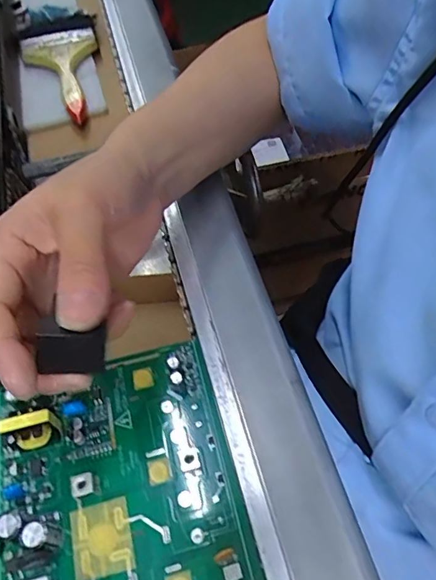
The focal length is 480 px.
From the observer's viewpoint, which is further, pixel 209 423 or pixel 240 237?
pixel 240 237

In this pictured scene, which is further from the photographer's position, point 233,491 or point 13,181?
point 13,181

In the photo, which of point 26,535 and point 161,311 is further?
point 161,311

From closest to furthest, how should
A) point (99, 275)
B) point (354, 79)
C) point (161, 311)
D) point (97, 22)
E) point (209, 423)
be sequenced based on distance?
point (99, 275) → point (209, 423) → point (354, 79) → point (161, 311) → point (97, 22)

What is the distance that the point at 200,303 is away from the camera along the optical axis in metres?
0.292

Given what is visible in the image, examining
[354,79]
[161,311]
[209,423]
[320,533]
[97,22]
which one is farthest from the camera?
[97,22]

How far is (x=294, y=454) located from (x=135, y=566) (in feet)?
0.300

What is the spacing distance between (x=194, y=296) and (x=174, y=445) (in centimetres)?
9.0

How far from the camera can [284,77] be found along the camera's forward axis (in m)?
0.334

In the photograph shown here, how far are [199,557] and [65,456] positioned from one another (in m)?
0.086

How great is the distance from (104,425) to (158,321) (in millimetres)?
164

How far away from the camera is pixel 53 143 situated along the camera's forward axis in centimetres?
54.2

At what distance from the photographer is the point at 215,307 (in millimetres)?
289

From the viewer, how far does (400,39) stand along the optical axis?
0.839 feet

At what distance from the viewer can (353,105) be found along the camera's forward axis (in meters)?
0.298

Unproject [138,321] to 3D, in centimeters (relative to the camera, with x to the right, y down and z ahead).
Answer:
(-6.8, 2.7, 41.2)

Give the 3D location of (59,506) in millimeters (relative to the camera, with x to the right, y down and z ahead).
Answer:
(-79, 108, 240)

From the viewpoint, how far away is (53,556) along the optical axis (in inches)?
8.98

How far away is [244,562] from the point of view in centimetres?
22.1

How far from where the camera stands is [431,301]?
0.710ft

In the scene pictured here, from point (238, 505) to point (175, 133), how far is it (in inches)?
8.17

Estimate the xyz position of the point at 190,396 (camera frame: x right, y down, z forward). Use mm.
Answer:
(-15, 60, 269)

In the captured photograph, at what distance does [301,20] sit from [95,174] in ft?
0.621
